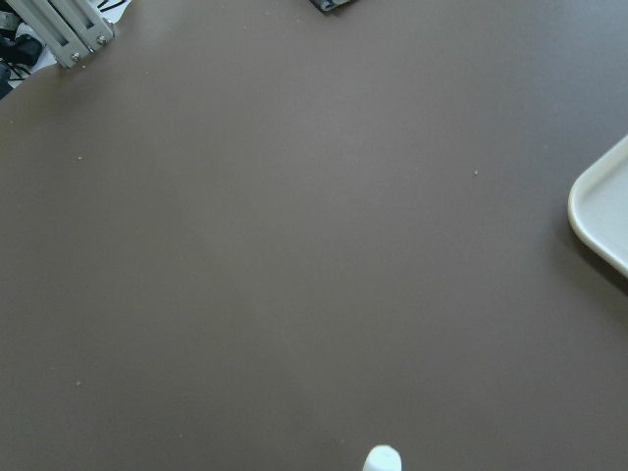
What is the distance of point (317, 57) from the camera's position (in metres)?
0.42

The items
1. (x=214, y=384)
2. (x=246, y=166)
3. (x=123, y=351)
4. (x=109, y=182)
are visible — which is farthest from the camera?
(x=109, y=182)

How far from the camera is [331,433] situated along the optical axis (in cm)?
27.9

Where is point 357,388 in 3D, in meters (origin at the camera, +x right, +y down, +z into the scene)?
(0.027, 0.097, 0.287)

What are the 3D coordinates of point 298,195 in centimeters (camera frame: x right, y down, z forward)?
(-1.3, -3.0, 36.0)

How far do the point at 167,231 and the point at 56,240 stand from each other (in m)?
0.11

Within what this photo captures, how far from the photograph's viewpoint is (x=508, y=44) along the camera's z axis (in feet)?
1.23

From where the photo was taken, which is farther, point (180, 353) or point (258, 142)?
point (258, 142)

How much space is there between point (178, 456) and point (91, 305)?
14.2 centimetres

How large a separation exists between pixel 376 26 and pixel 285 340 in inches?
11.65

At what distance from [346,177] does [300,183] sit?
3.8 cm

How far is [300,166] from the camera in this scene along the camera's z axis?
0.37 metres

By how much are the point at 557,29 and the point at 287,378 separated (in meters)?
0.35

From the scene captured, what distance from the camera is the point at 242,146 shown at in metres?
0.40

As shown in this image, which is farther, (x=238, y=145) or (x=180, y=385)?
(x=238, y=145)

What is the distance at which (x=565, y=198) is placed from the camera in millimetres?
306

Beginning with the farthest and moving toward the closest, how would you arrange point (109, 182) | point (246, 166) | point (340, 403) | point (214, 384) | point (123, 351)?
point (109, 182) → point (246, 166) → point (123, 351) → point (214, 384) → point (340, 403)

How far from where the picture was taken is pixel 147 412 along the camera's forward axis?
1.027ft

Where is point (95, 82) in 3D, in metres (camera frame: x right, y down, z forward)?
(-0.235, -0.162, 0.485)

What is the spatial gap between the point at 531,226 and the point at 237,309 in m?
0.21

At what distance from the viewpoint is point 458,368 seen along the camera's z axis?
0.909ft

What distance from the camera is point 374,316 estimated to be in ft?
1.00

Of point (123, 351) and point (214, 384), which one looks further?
point (123, 351)
